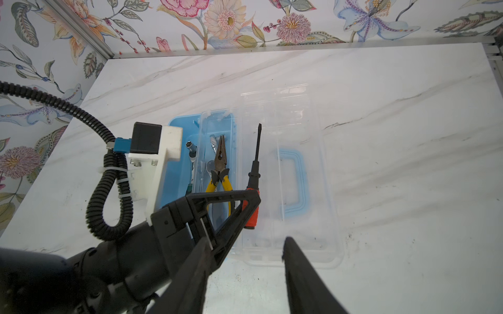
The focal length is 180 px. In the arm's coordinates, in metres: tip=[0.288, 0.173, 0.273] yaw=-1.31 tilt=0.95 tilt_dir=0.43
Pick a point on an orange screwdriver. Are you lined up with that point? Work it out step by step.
Orange screwdriver: at (252, 185)
Spot straight below the gripper: (275, 243)
Offset right in the picture ≈ -0.013 m
Offset up in the picture ≈ 0.063 m
Picture right, in the arm's axes = (cos(yaw), sin(yaw)) = (cos(-1.31), sin(-1.31)) = (0.258, -0.966)
Picture up, in the arm's axes = (-sin(yaw), cos(yaw)) = (0.966, 0.258)
Move = offset right × picture right + offset up × picture up = -0.013 × (0.258, -0.966) + 0.063 × (0.966, 0.258) = (0.058, 0.029) m
Target = tip + move = (0.288, 0.173) + (0.058, 0.029) = (0.346, 0.202) m
Distance to move = √(0.058² + 0.029²) = 0.065 m
Lined up (within 0.02 m)? 0.065 ≥ 0.02, so no
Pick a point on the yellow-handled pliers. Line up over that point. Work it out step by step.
Yellow-handled pliers: at (220, 172)
Spot straight below the gripper: (275, 243)
Offset right in the picture ≈ -0.079 m
Offset up in the picture ≈ 0.104 m
Picture right, in the arm's axes = (cos(yaw), sin(yaw)) = (cos(-1.31), sin(-1.31)) = (0.258, -0.966)
Picture up, in the arm's axes = (-sin(yaw), cos(yaw)) = (0.966, 0.258)
Move = offset right × picture right + offset up × picture up = -0.079 × (0.258, -0.966) + 0.104 × (0.966, 0.258) = (0.080, 0.103) m
Target = tip + move = (0.288, 0.173) + (0.080, 0.103) = (0.368, 0.276) m
Distance to move = √(0.080² + 0.103²) = 0.130 m
Lined up already (within 0.02 m)? 0.130 ≥ 0.02, so no
